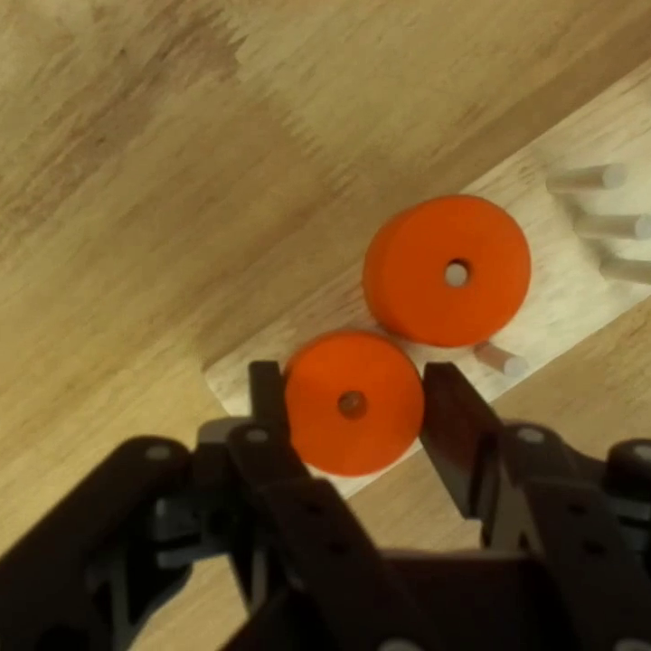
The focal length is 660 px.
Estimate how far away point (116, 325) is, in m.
0.192
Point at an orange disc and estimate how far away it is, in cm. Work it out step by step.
Position in the image: (448, 256)
Edge pixels: (363, 271), (530, 271)
Apparent size = 530 − 363 = 167 px
True size ≈ 3.9 cm
Depth = focal length × true size / apparent size = 660 × 3.9 / 167 = 15.4 cm
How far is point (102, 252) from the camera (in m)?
0.188
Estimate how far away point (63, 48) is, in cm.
18.0
